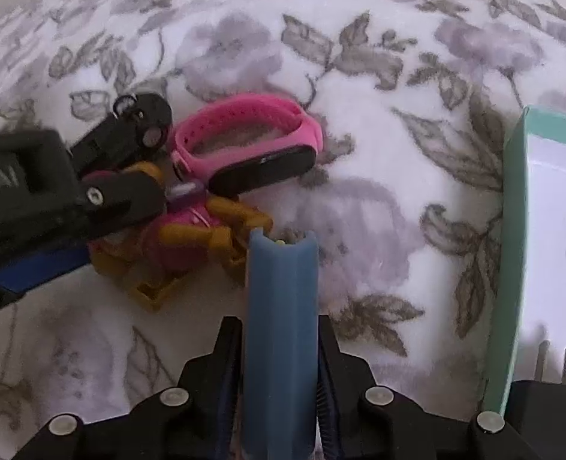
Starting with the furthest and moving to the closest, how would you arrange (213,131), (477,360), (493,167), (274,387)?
1. (213,131)
2. (493,167)
3. (477,360)
4. (274,387)

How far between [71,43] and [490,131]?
0.321 m

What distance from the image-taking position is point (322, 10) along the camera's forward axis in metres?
0.198

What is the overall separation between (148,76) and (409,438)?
0.222 m

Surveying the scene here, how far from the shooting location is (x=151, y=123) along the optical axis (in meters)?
0.158

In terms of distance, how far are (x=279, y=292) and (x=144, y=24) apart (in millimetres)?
249

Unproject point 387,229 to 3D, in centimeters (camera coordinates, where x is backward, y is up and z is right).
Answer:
(-14.1, 0.0, 4.1)

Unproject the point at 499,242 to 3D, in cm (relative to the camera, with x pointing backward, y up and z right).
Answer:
(-13.0, -0.5, 8.7)

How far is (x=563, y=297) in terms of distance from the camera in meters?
0.113

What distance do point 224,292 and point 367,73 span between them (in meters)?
0.126

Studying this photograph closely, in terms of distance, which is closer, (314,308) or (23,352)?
(314,308)

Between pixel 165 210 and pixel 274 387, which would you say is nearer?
pixel 274 387

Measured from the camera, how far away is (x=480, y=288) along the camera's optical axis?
0.409ft

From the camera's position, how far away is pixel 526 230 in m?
0.099

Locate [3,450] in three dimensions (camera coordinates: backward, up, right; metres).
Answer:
(-0.126, -0.117, -0.145)

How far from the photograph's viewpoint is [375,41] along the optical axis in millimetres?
181

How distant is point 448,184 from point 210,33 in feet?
0.540

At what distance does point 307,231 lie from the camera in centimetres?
14.6

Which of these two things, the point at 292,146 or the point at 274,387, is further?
the point at 292,146

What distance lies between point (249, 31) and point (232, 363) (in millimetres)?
188

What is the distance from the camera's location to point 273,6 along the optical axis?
0.673ft

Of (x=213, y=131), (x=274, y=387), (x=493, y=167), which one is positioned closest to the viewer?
(x=274, y=387)

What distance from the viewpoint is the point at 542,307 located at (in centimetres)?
11.4
